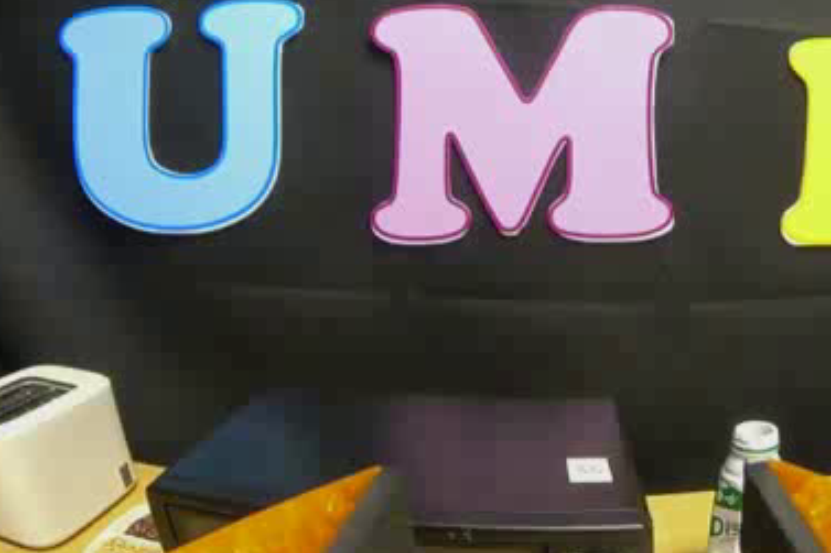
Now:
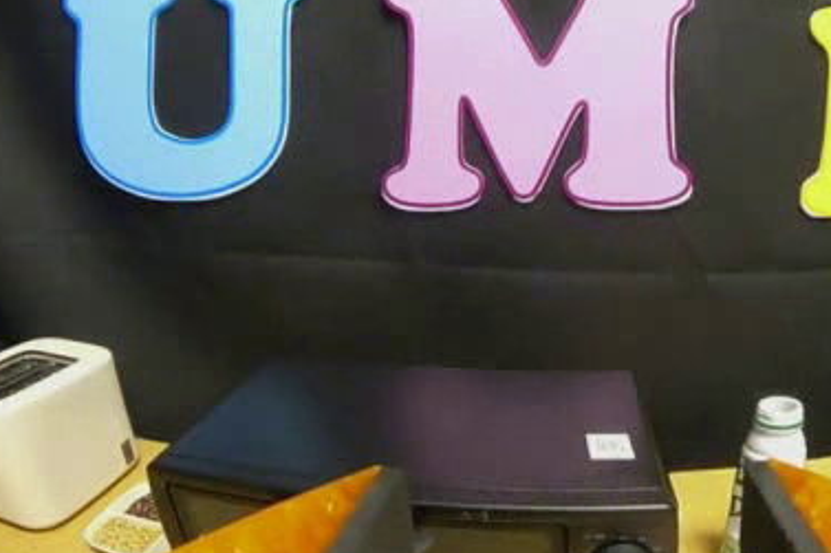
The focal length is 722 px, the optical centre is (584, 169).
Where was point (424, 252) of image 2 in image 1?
[412, 283]
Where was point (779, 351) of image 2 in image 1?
[760, 376]
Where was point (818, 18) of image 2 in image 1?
[798, 50]
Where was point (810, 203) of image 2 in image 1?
[791, 232]
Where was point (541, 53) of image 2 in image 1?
[525, 91]
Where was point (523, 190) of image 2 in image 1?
[508, 223]
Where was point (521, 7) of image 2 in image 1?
[505, 45]
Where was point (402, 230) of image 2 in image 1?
[391, 262]
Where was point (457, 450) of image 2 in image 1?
[444, 474]
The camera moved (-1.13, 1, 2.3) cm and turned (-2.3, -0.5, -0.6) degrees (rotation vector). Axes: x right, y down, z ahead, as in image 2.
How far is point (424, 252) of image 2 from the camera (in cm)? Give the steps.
In image 1: (412, 283)
Lens distortion: too large to triangulate
Depth ≈ 81.2 cm
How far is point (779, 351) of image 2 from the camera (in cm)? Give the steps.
In image 1: (760, 376)
Lens distortion: too large to triangulate
Depth ≈ 89.0 cm
